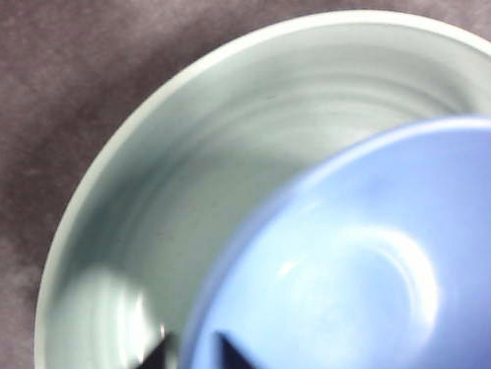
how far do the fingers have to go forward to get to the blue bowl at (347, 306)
Approximately 54 mm.

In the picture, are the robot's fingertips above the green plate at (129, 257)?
No.

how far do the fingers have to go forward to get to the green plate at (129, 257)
Approximately 45 mm.

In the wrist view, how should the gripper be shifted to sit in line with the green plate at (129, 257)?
Left by 25 mm and up by 7 mm.

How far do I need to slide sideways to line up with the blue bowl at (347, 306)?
Right by 60 mm.

